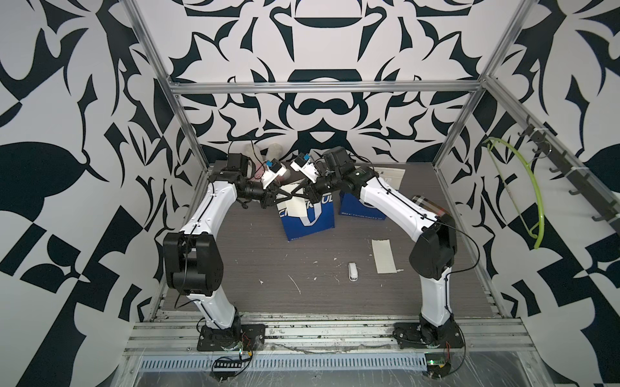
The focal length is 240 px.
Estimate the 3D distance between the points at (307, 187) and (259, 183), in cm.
15.5
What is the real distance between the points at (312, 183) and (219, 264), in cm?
33.9
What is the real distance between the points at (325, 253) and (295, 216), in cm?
20.4
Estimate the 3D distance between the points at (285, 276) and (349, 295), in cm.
23.3
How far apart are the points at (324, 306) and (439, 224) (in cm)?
47.7
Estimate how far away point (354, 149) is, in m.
1.213
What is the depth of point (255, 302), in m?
0.818
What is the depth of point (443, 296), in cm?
59.2
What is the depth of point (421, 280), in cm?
60.5
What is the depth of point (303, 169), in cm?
72.6
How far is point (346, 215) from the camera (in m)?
1.019
